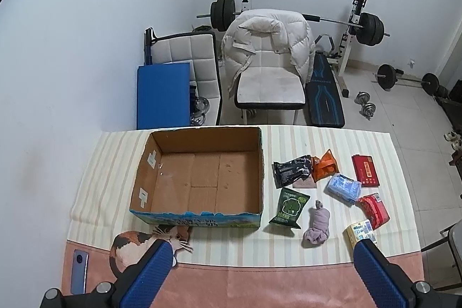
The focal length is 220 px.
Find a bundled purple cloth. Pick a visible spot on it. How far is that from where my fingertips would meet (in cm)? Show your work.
Where the fingertips would meet: at (262, 232), depth ≈ 13.1 cm
Bundled purple cloth: at (317, 233), depth ≈ 51.4 cm
Forward = object depth − fingertip depth = 51.4 − 13.1 = 38.3 cm
Right of the fingertips ≈ 13.6 cm
Down from the fingertips ≈ 10.9 cm
Distance = √(forward² + right² + down²) = √(38.3² + 13.6² + 10.9²) = 42.1 cm
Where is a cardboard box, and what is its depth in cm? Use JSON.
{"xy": [196, 177], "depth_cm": 61.9}
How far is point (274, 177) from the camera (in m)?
0.636
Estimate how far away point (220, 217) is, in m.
0.474
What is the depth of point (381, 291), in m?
0.080
